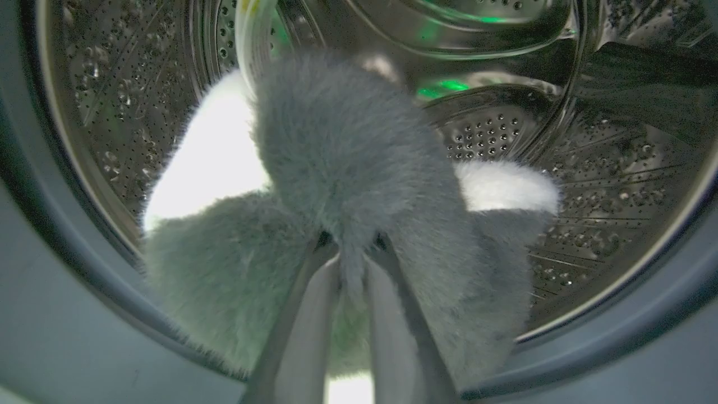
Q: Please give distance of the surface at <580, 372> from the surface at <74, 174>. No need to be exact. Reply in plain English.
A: About 28cm.
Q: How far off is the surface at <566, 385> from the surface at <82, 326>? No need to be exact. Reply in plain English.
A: Around 25cm, point to point.
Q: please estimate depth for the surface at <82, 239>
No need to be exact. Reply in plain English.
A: It's roughly 14cm from the lens.
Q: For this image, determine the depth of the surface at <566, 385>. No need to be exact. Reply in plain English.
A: 13cm from the camera.
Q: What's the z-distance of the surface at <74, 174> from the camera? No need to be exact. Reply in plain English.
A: About 14cm.
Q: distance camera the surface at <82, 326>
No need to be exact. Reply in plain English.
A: It's about 13cm away.
